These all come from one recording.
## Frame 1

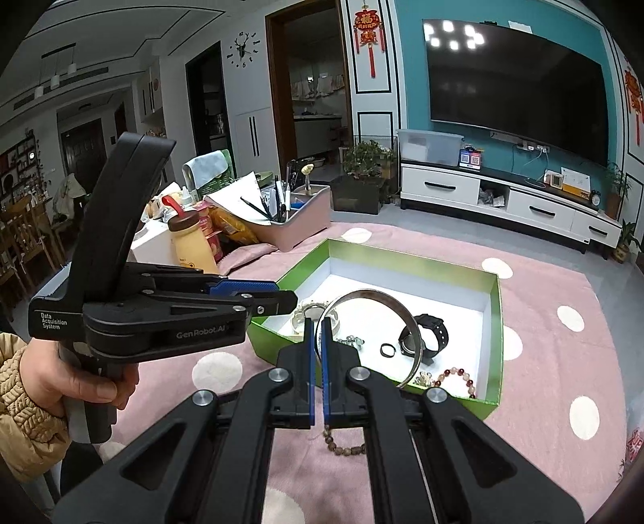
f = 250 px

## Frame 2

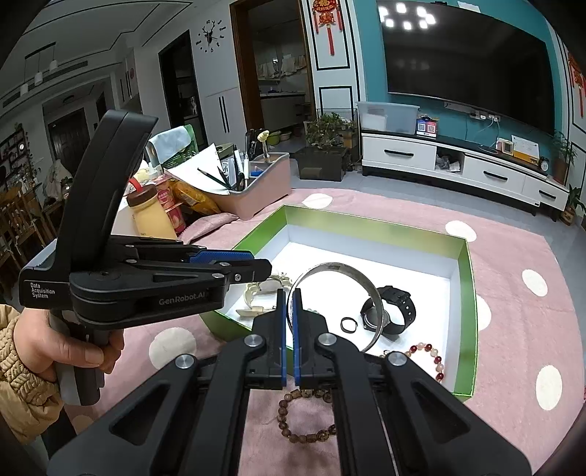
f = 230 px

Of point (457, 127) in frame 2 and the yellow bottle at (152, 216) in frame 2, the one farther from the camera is point (457, 127) in frame 2.
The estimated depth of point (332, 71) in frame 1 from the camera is 3.14 m.
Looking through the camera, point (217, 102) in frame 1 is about 3.44 m away.
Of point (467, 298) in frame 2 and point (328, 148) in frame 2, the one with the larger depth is point (328, 148) in frame 2.
